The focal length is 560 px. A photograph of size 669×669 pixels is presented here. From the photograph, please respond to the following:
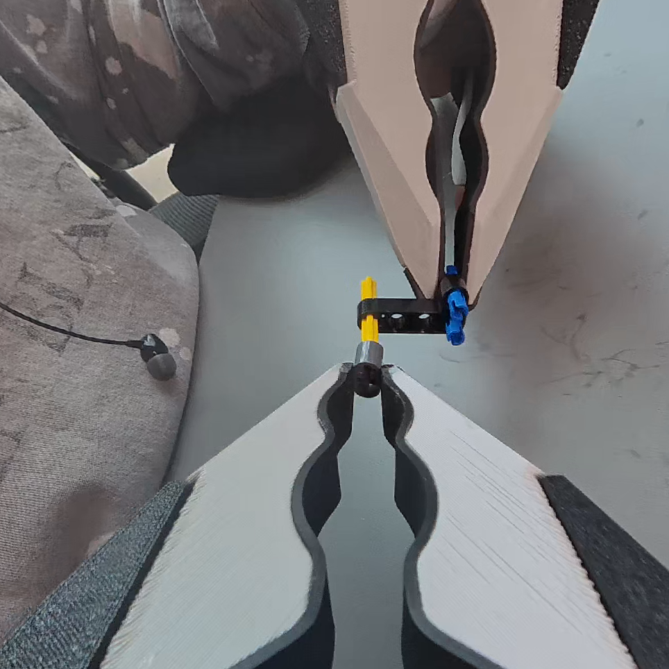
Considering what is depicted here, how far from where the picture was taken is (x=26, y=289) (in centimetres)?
25.1

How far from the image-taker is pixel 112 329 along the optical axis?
26.6 cm

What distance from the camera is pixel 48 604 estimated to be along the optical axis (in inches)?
2.81

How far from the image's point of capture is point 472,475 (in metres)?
0.092

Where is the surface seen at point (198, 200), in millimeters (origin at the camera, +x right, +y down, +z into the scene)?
(-86, -81, 393)

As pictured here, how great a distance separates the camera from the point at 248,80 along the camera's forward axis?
0.356 m

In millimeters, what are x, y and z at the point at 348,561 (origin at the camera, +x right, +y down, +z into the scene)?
(5, 75, 173)

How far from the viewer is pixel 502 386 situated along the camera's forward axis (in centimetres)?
18.1

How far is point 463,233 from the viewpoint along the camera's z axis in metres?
0.167

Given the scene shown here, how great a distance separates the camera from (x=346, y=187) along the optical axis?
0.301 meters

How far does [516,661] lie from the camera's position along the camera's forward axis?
0.060m
